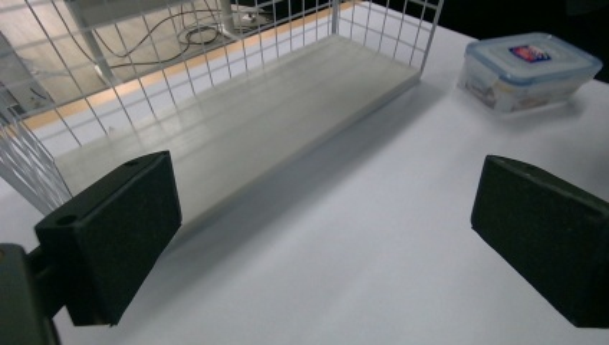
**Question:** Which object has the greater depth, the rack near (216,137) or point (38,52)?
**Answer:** Point (38,52)

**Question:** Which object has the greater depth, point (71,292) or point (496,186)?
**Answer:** Point (496,186)

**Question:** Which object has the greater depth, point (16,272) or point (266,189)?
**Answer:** Point (266,189)

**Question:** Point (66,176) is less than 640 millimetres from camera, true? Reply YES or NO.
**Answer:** YES

